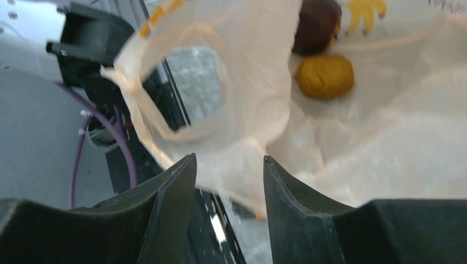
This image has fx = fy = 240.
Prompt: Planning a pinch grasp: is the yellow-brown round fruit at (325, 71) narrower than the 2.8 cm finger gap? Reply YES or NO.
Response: NO.

